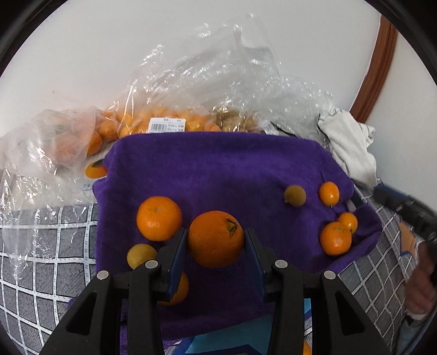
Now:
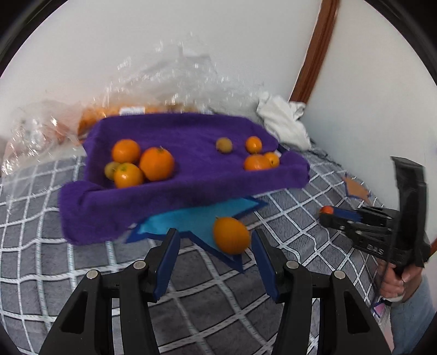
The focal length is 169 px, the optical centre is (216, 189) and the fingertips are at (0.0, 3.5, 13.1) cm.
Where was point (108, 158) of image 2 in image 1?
[131, 222]
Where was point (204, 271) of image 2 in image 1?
out of view
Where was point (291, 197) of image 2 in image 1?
[357, 272]
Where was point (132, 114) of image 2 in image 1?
[166, 131]
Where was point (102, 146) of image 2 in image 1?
[121, 199]
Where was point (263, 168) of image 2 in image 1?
[346, 250]
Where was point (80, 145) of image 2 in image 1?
[91, 185]
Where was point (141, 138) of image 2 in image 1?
[180, 172]
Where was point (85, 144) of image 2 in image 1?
[96, 194]
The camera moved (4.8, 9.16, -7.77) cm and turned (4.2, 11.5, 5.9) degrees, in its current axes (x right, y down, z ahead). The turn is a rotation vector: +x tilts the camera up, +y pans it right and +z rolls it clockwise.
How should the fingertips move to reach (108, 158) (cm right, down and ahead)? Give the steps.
Same point in image 1: (131, 222)
Lens distortion: too large to triangulate
Depth by eye ≈ 19.5 cm
Right of the camera ≈ -14.8 cm
Down from the camera ≈ -4.2 cm
From the fingertips = (right, down, depth) - fingertips = (-14.8, -4.2, 19.5) - (0.0, 3.5, 13.1) = (-14.8, -7.7, 6.4) cm
Is that point where the fingertips would close? no
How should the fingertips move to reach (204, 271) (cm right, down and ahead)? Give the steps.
Same point in image 1: out of view, so can't triangulate
Depth by eye ≈ 13.6 cm
Right of the camera ≈ -1.0 cm
Down from the camera ≈ 7.2 cm
From the fingertips = (right, down, depth) - fingertips = (-1.0, 7.2, 13.6) - (0.0, 3.5, 13.1) = (-1.0, 3.7, 0.5) cm
Is that point where the fingertips would close? no
